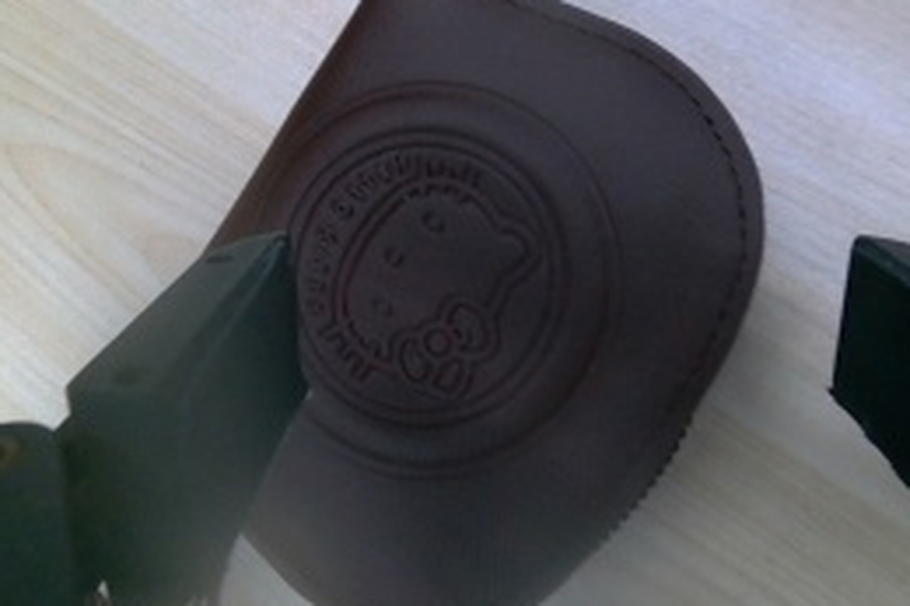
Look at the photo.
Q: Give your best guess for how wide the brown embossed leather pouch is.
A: about 8.4 cm
